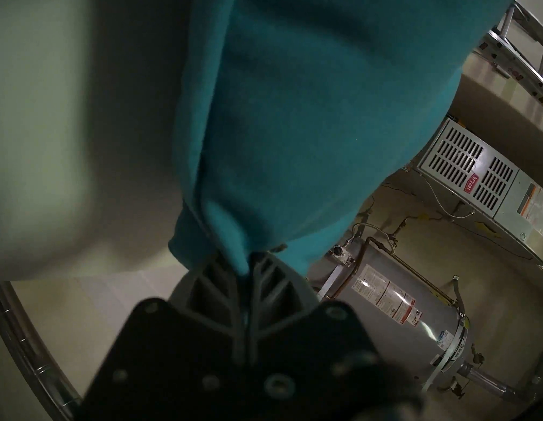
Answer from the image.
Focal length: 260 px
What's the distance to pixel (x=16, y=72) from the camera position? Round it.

5 cm

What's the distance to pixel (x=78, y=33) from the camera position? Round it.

6 cm

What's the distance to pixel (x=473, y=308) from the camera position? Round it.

197 cm

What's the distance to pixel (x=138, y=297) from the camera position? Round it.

98 cm

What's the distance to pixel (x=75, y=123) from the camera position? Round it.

8 cm

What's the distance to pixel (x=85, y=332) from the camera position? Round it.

68 cm

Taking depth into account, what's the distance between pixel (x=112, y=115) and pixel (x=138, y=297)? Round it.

108 cm

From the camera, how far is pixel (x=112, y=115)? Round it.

9 cm

